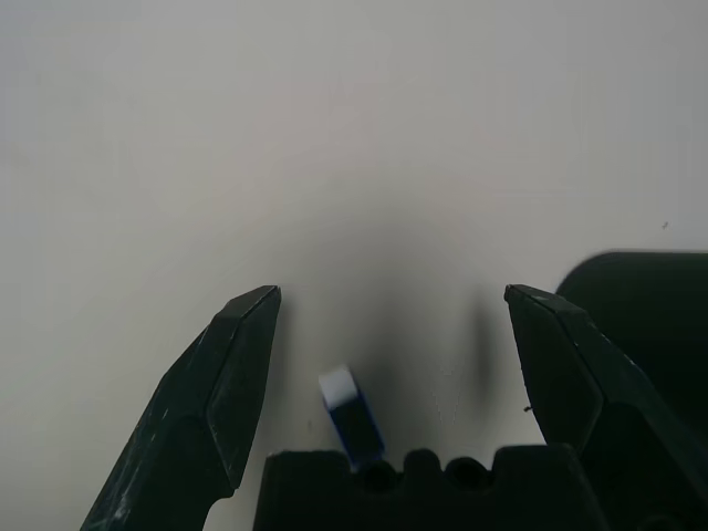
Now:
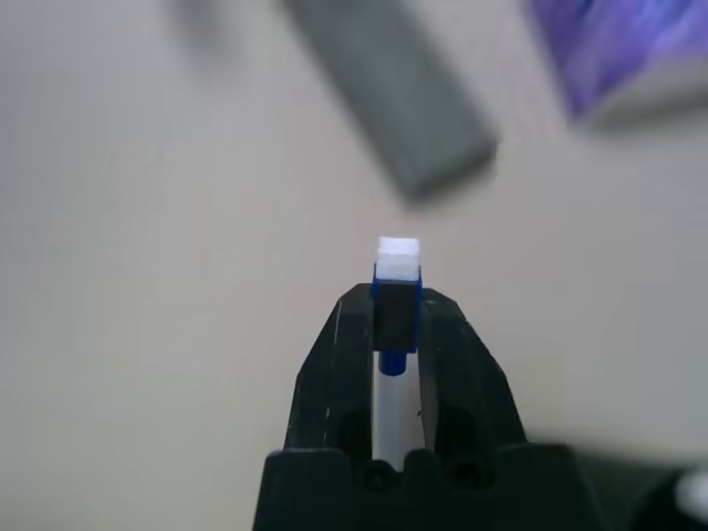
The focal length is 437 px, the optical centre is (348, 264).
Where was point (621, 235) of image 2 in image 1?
out of view
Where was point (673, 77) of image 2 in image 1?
out of view
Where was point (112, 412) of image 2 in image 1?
[125, 171]
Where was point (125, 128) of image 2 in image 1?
out of view
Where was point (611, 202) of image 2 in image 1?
out of view
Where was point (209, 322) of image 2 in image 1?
[271, 55]
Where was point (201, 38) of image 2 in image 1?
out of view
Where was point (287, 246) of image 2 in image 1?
out of view
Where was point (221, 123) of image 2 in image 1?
out of view
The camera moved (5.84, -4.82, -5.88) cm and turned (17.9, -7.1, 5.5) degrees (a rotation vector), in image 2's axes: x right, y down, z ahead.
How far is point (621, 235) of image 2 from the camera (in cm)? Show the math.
In image 1: out of view, so can't triangulate
Depth by eye ≈ 26.1 cm
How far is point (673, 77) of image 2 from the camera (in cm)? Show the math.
In image 1: out of view, so can't triangulate
Depth by eye ≈ 28.3 cm
